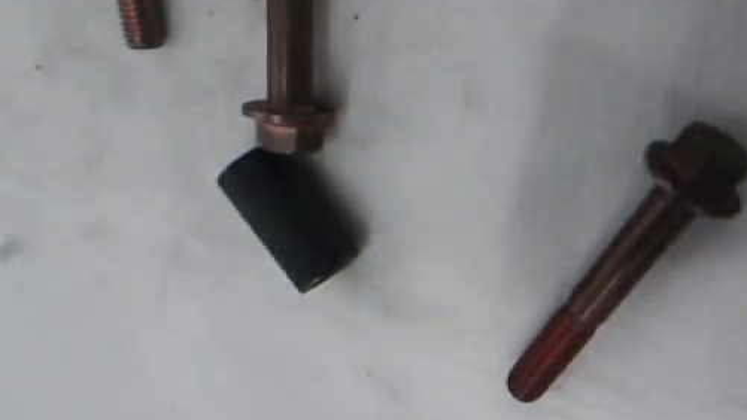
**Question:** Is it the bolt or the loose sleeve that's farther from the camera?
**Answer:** loose sleeve

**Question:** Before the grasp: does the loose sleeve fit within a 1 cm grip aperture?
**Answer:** nope

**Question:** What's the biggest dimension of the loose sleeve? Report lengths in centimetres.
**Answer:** 3.3

